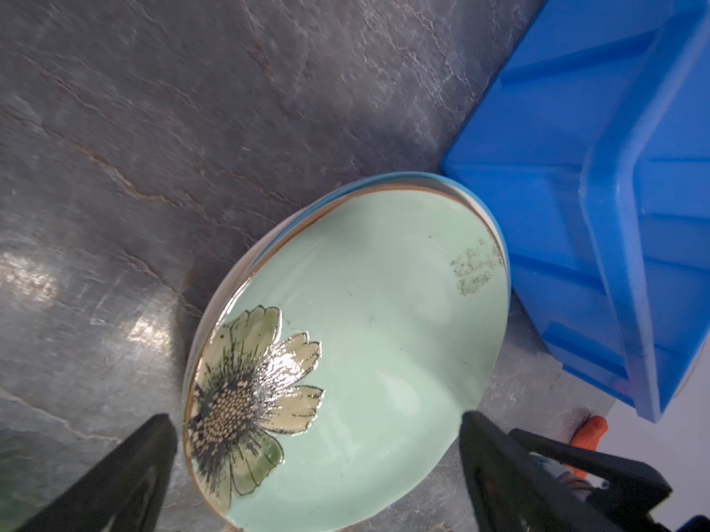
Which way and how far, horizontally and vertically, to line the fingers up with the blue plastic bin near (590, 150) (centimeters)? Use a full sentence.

Aligning the claw with the blue plastic bin in the gripper's own frame takes 11.4 cm to the right and 7.1 cm up.

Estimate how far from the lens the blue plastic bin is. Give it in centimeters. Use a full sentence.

The camera is separated from the blue plastic bin by 12.1 cm.

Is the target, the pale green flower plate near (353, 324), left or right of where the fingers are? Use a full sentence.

To grasp the pale green flower plate, the jaws have to slide right.

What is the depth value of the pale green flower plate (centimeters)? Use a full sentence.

The pale green flower plate is at a depth of 16.5 cm.

